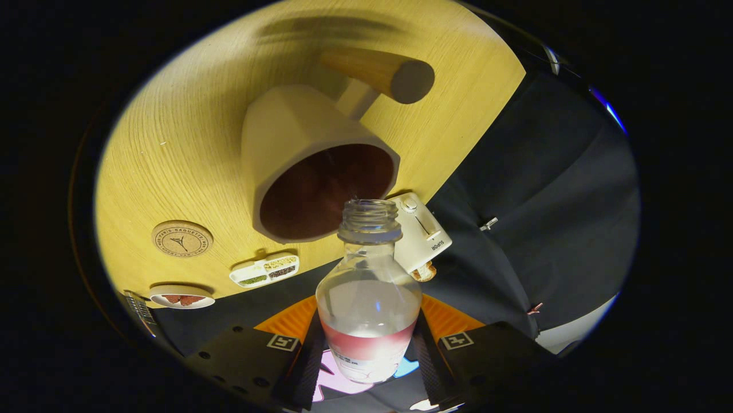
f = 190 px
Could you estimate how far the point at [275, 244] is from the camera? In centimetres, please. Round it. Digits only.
31

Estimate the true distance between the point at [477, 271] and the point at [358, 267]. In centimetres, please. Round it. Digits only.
93

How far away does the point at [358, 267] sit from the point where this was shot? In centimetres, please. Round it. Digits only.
9

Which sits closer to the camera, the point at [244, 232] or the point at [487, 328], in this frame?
point at [487, 328]

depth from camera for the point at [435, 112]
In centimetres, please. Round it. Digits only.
23

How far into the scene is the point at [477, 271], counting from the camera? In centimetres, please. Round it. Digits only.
79

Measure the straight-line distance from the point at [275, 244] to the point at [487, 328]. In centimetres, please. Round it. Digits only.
34

